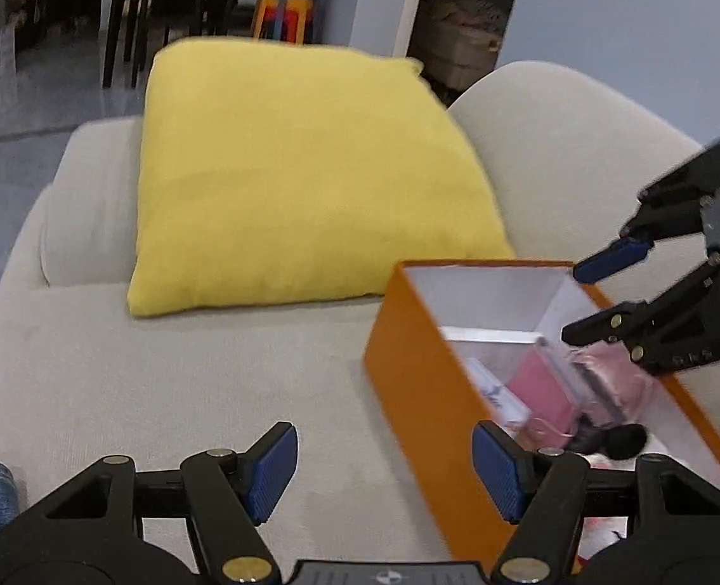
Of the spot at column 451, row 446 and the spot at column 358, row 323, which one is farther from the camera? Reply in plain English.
The spot at column 358, row 323, I'd say.

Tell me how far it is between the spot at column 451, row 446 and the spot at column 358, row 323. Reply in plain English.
Best guess: 0.200 meters.

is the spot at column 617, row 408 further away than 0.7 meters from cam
Nope

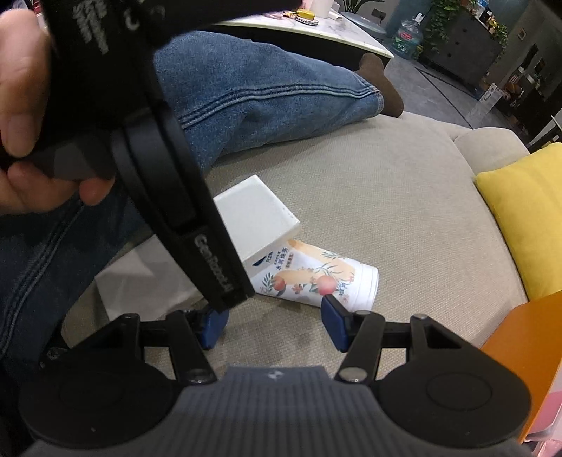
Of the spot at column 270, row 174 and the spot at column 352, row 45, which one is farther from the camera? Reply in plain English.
The spot at column 352, row 45, I'd say.

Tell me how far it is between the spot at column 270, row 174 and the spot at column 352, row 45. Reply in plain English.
Best guess: 0.646 meters.

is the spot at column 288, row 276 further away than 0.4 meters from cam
Nope

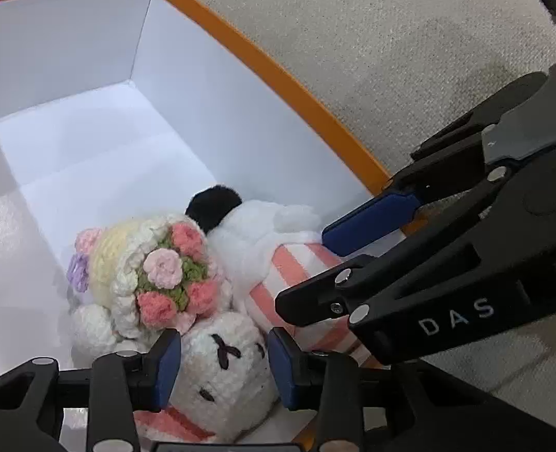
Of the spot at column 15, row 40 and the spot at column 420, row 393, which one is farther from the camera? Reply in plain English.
The spot at column 15, row 40, I'd say.

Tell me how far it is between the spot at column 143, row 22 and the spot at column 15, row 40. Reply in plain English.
Best guess: 0.104 meters.

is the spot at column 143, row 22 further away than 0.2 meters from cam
Yep

